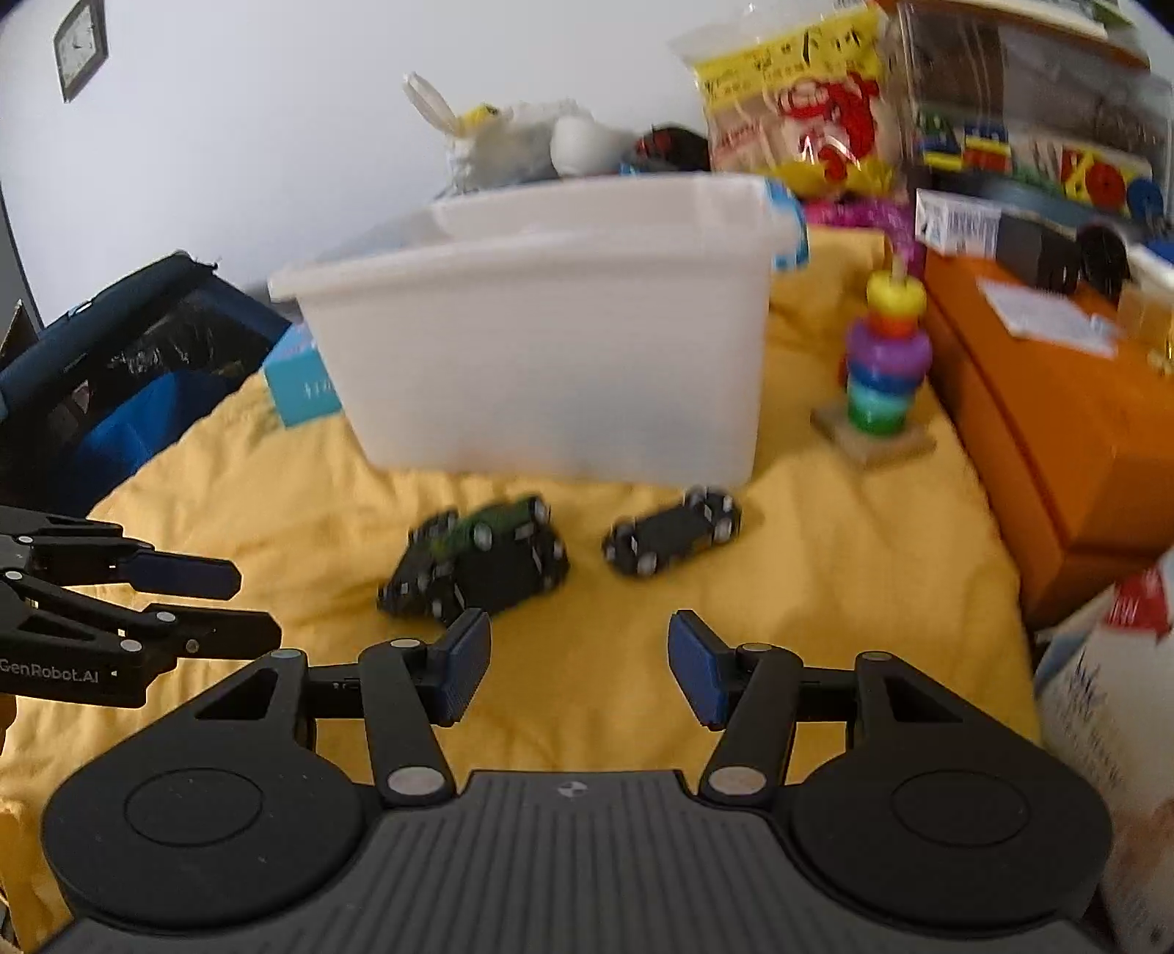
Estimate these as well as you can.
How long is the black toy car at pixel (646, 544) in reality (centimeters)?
6.6 cm.

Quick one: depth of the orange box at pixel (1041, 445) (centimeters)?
19.2 cm.

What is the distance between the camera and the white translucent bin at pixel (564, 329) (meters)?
0.236 m.

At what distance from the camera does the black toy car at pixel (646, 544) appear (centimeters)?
24.6 cm.

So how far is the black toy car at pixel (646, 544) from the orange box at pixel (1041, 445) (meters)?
0.203 m.

